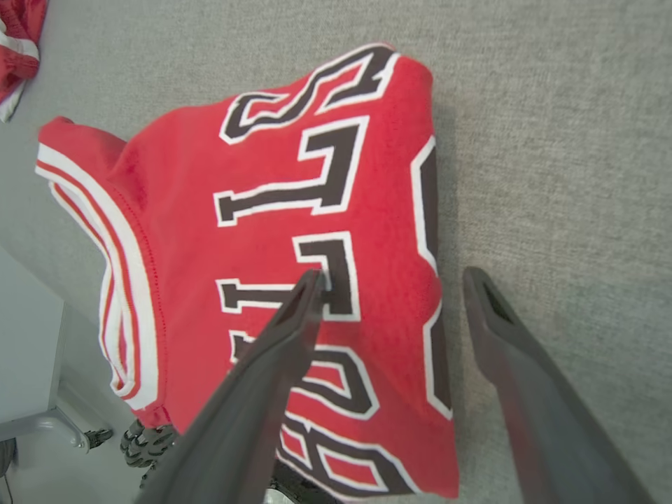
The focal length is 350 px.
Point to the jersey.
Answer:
[282,281]

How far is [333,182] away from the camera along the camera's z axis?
102 millimetres

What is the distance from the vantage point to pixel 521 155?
0.331 feet

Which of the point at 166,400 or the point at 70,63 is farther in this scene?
the point at 70,63

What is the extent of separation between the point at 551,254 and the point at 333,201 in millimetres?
67

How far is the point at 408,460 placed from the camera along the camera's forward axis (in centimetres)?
10.4

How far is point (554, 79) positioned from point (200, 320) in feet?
0.515

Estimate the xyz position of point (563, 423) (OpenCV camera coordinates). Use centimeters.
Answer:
(4.1, 3.1, 5.7)

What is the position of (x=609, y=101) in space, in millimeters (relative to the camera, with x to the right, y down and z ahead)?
(78, -43, 88)

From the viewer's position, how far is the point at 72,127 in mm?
195

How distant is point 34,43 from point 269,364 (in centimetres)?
46.2

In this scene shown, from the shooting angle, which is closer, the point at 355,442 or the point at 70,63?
the point at 355,442

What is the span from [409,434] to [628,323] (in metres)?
0.071

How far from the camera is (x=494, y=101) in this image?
0.346 feet

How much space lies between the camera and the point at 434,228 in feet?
0.323

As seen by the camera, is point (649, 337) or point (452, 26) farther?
point (452, 26)

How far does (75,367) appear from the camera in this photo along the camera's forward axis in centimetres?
98.2

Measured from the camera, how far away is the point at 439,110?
11.6 centimetres
